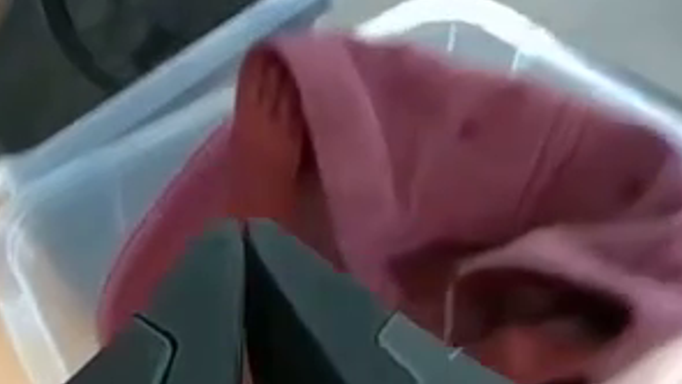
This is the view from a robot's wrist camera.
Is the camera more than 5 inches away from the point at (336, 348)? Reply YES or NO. NO
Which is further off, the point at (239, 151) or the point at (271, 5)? the point at (271, 5)
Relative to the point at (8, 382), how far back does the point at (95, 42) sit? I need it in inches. 2.4 inches
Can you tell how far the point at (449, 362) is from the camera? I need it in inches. 2.8 inches
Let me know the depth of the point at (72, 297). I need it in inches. 12.1 inches
